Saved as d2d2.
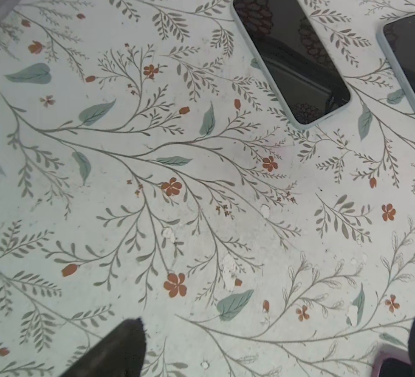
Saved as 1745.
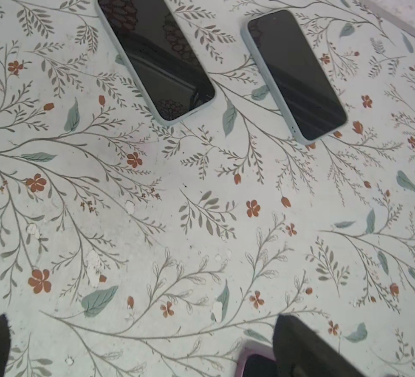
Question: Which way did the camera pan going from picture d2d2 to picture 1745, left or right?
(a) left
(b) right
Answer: b

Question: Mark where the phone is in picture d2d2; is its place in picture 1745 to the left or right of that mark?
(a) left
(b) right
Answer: a

